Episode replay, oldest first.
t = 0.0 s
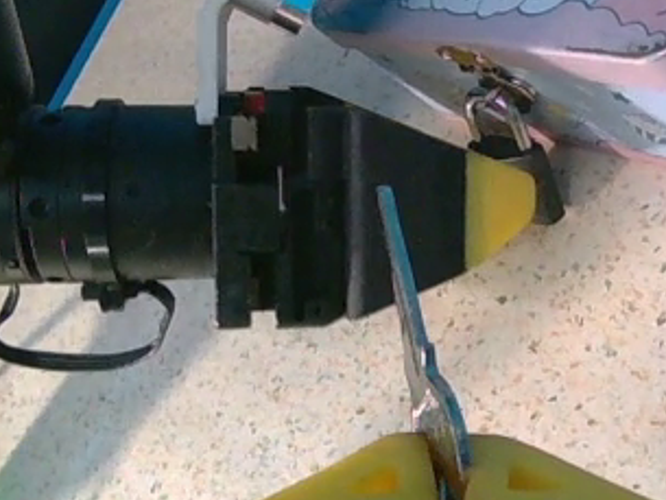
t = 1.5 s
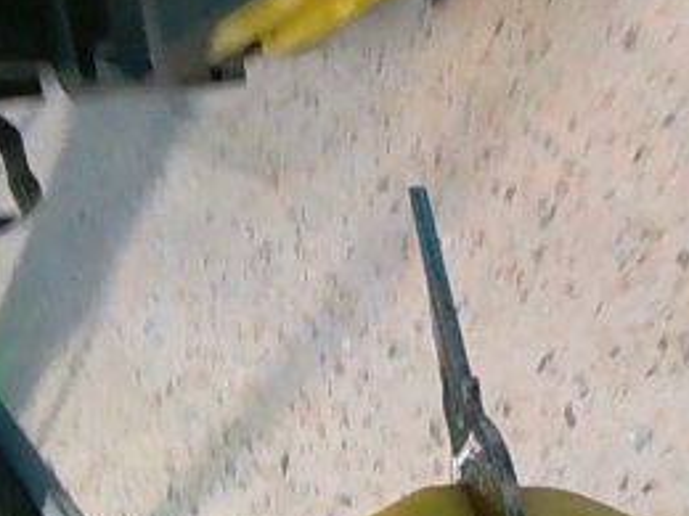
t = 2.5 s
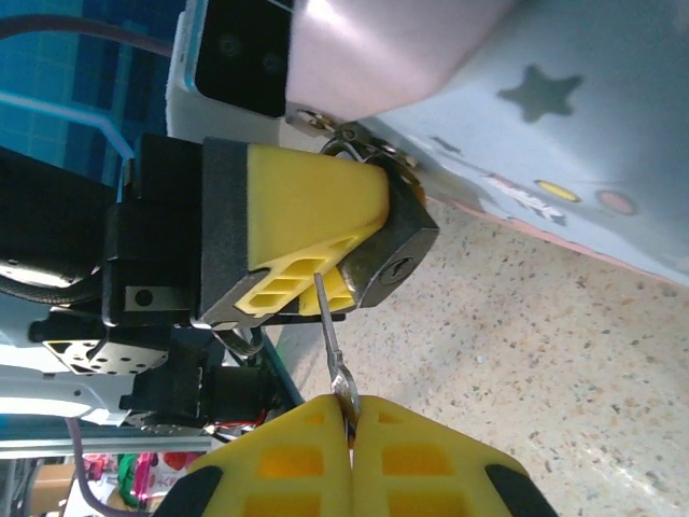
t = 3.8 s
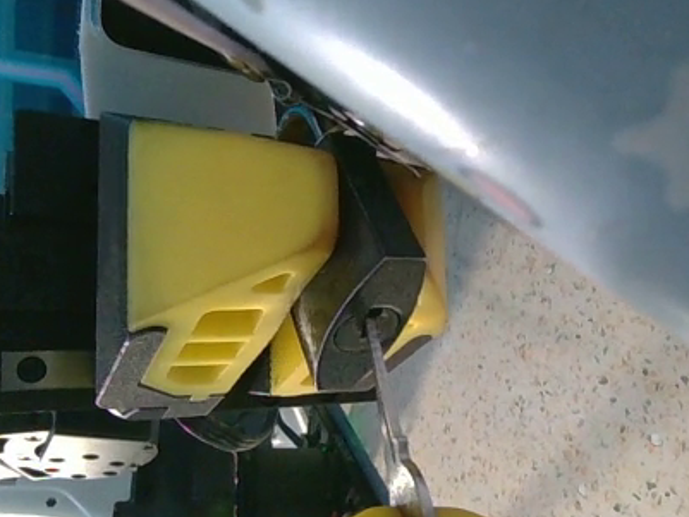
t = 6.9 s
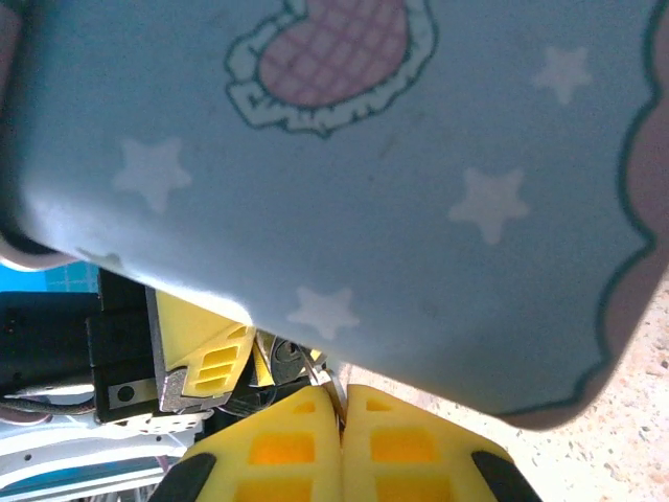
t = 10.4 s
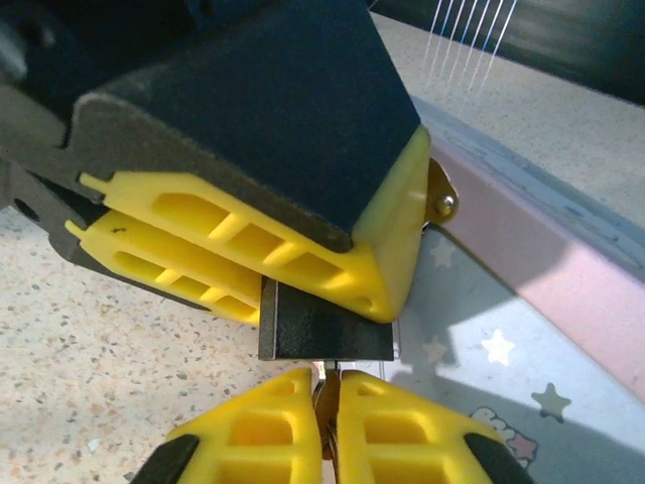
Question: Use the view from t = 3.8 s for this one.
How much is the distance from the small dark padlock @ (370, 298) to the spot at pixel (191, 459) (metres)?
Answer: 0.370 metres.

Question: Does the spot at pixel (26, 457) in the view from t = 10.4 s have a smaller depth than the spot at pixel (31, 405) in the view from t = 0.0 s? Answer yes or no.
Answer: Yes.

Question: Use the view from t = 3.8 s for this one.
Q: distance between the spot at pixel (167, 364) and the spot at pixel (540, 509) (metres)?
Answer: 0.170 metres.

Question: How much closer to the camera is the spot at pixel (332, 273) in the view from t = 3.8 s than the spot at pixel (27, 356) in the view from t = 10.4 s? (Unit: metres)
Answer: 0.063 metres.

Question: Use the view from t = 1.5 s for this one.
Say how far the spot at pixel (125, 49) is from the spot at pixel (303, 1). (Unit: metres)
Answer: 0.033 metres.

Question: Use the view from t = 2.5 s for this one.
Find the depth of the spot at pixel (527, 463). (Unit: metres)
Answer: 0.163 metres.

